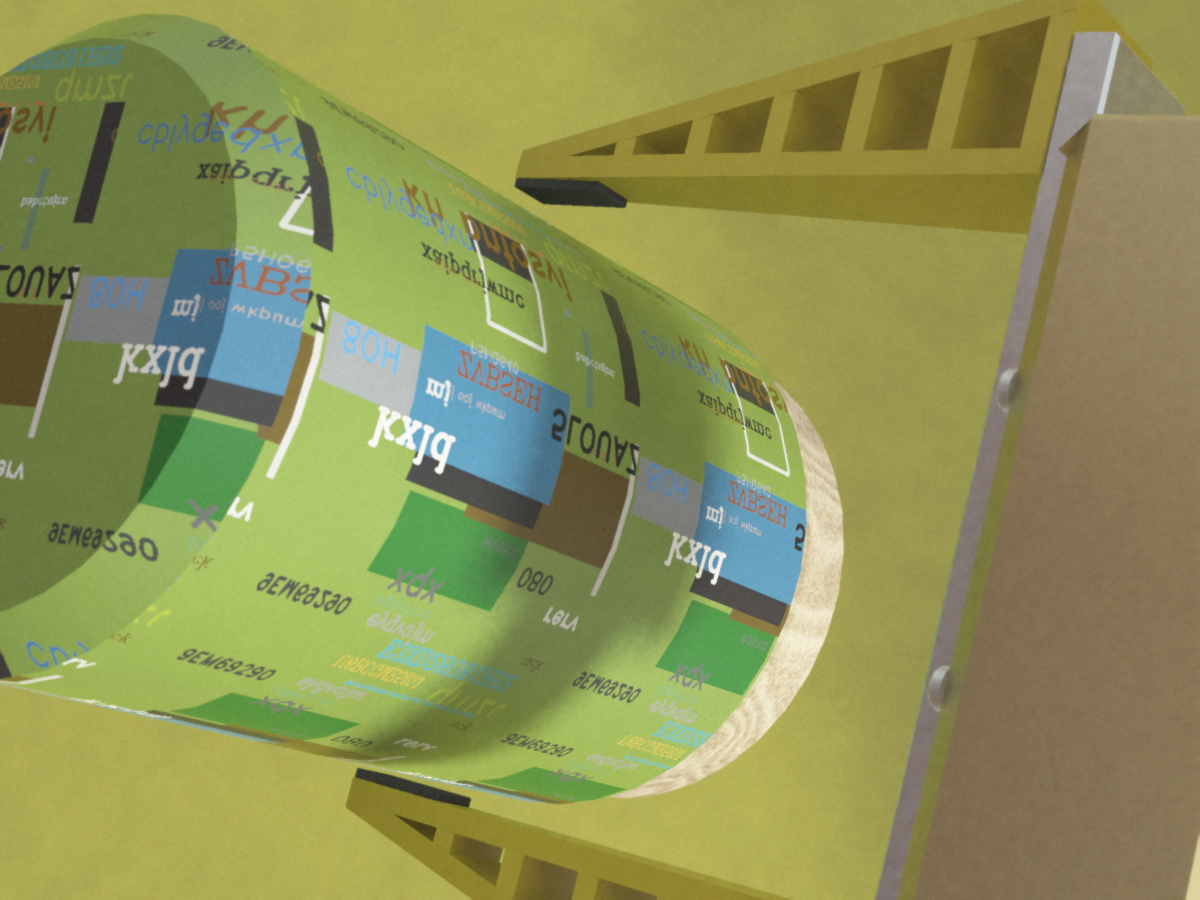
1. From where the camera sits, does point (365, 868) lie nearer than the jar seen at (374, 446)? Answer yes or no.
no
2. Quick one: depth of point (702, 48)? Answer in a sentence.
The estimated depth of point (702, 48) from the camera is 64.1 inches.
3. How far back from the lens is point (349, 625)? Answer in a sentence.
The estimated depth of point (349, 625) from the camera is 9.9 inches.
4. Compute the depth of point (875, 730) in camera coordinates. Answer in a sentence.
The camera is separated from point (875, 730) by 57.6 inches.
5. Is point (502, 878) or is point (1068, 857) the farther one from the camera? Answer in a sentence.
When point (502, 878) and point (1068, 857) are compared by camera distance, the farther is point (502, 878).
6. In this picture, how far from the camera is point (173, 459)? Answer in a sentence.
As far as I can tell, point (173, 459) is 9.0 inches from the camera.
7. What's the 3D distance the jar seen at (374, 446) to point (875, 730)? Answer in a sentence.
The estimated distance from point (875, 730) to the jar seen at (374, 446) is 49.5 inches.
